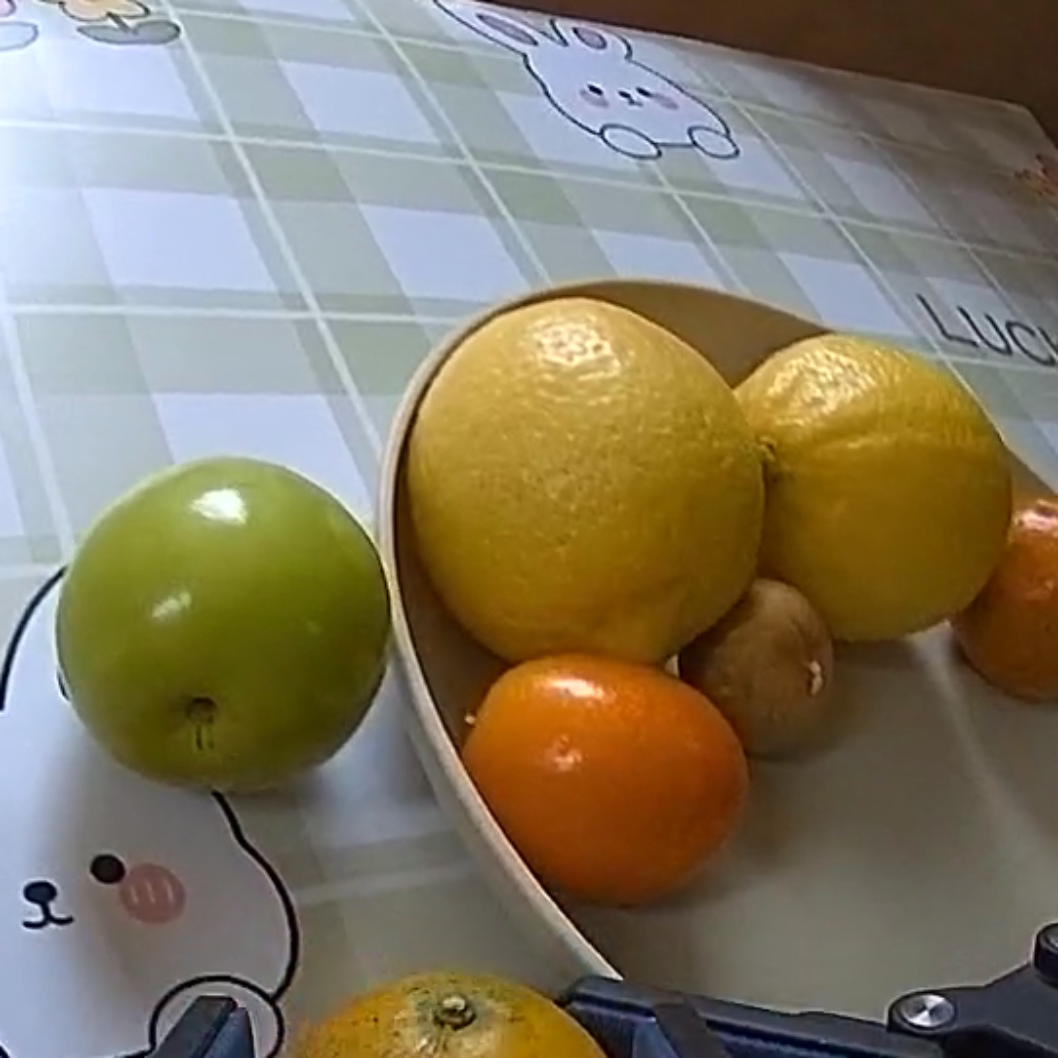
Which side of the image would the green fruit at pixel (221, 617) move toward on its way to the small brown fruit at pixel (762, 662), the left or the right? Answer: right
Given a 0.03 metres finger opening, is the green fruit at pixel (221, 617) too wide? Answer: yes
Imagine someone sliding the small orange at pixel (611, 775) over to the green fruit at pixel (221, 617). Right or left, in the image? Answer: left
